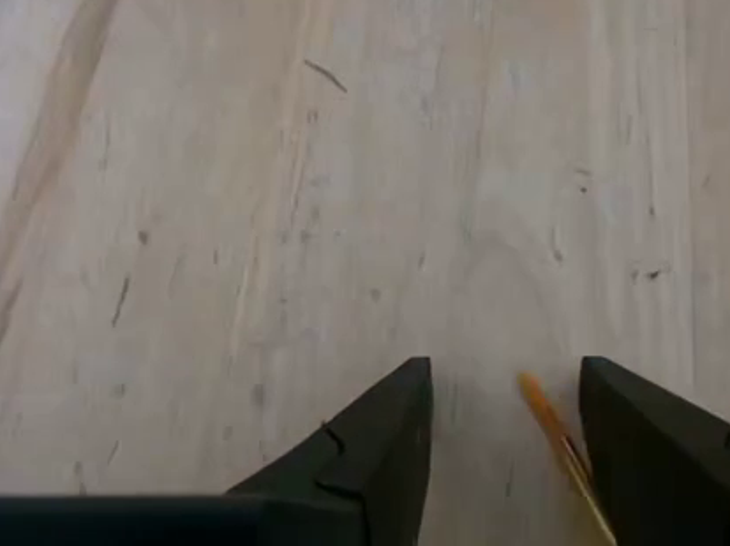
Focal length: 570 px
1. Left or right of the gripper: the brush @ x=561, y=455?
Right
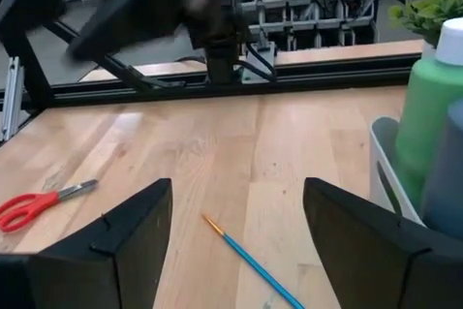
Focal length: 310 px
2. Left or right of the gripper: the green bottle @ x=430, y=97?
Right
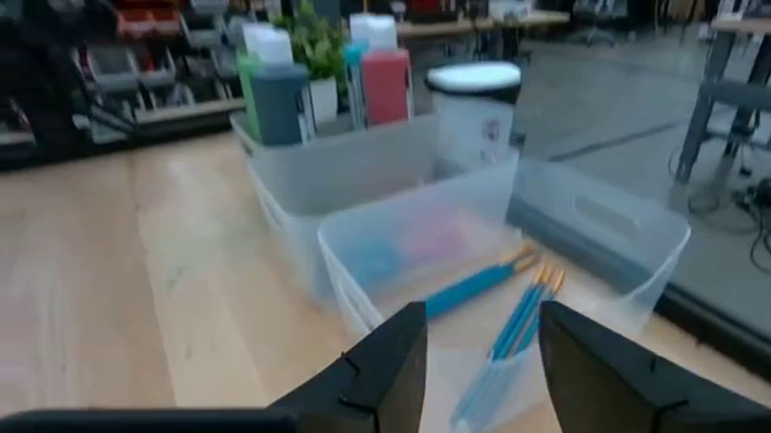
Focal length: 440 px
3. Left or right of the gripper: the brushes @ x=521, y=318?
Right
